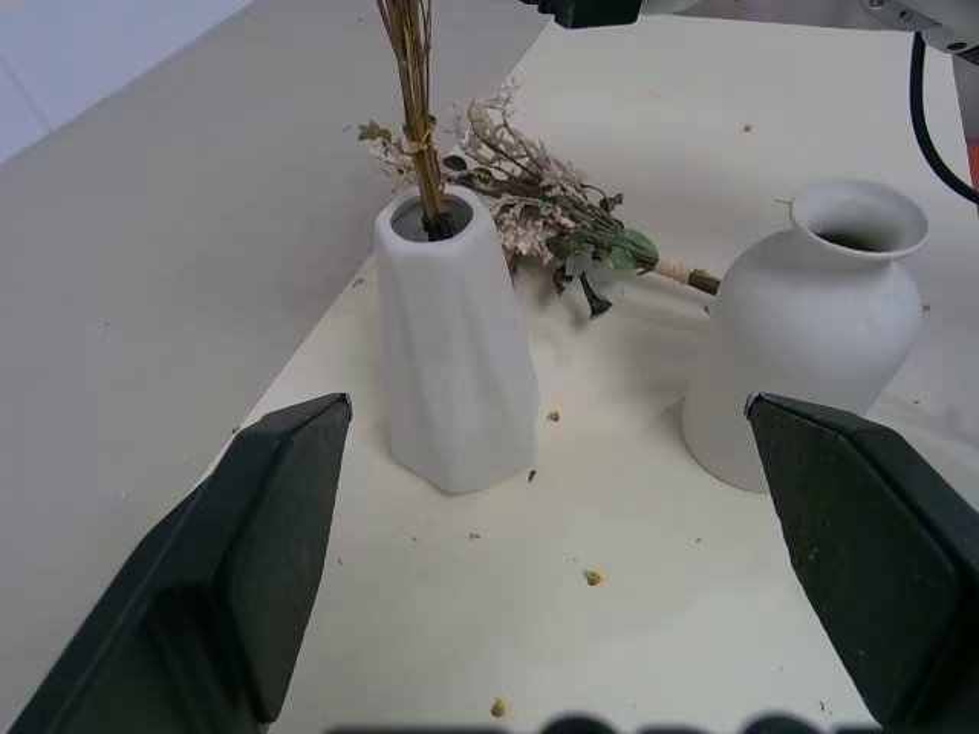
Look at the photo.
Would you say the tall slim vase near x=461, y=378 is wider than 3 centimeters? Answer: yep
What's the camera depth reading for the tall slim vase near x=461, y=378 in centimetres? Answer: about 23.0 centimeters
